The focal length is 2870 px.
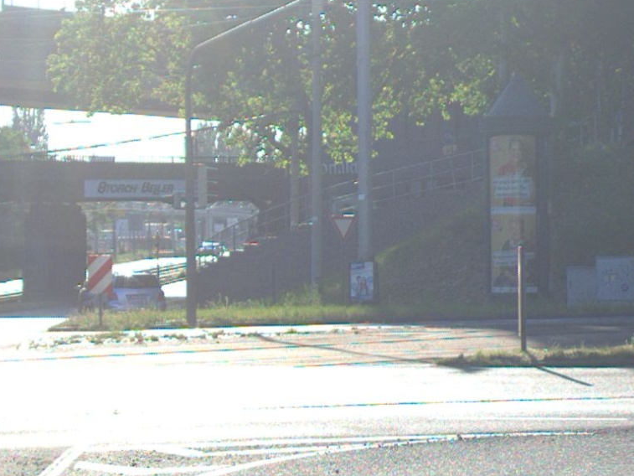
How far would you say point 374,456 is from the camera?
63.9ft

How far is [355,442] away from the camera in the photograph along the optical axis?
20.6 meters

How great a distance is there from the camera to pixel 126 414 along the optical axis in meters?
24.1

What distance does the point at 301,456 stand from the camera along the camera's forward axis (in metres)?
19.6

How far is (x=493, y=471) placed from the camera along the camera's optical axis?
60.4 ft

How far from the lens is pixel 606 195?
7524 cm

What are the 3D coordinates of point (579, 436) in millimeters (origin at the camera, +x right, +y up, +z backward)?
(1946, -1464, -21258)

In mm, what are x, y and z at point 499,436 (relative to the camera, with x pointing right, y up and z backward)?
(1337, -1439, -20973)

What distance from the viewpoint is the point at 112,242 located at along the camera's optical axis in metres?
57.3

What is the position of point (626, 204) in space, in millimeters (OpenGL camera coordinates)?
(8082, 878, -75022)

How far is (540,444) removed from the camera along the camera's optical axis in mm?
20416

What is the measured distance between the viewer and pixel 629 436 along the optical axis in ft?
68.9
